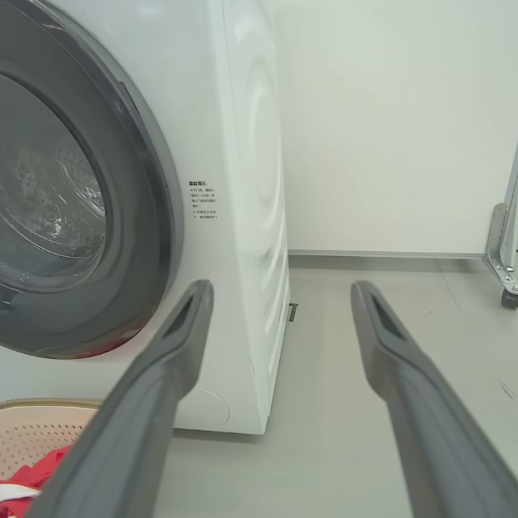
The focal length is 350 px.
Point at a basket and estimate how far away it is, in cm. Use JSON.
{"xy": [26, 426], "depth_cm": 59.2}
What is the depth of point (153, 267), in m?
0.427
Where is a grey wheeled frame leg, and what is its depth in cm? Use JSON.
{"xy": [503, 272], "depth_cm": 100.3}
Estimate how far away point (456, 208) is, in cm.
100.1
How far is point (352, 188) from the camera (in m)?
1.025
